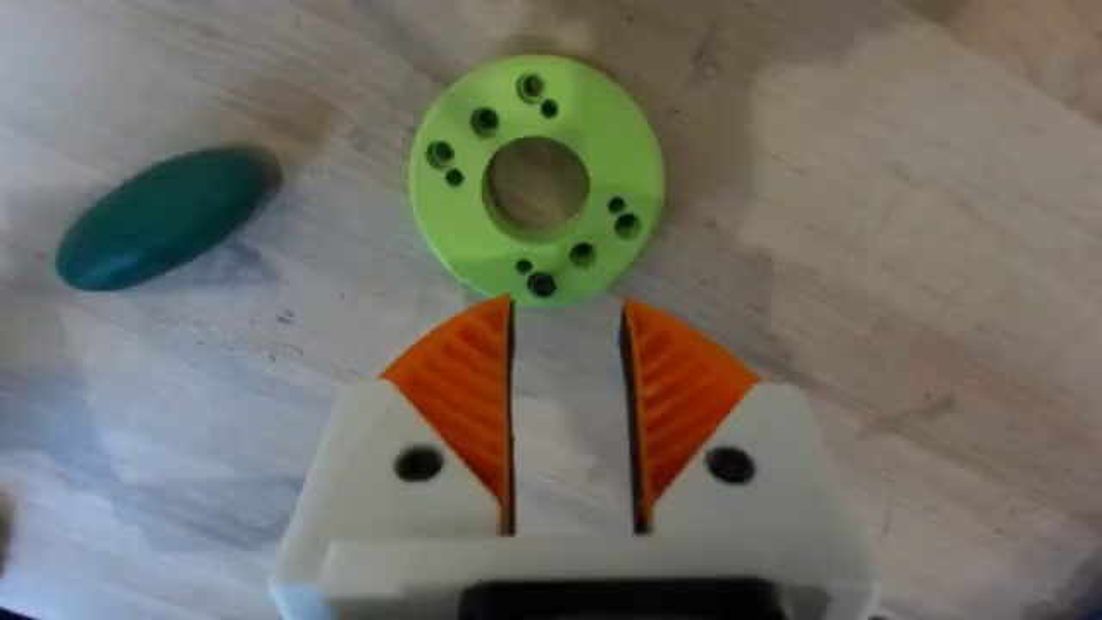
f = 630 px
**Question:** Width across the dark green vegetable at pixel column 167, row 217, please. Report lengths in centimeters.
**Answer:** about 3.3 centimeters

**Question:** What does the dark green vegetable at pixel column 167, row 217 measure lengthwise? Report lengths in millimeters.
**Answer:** about 87 millimeters

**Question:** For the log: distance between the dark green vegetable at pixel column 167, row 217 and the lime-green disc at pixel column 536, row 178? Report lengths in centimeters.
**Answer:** about 12.8 centimeters

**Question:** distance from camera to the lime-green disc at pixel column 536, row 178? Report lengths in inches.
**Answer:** about 9.1 inches

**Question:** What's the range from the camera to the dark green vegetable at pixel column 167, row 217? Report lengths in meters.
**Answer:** about 0.216 meters

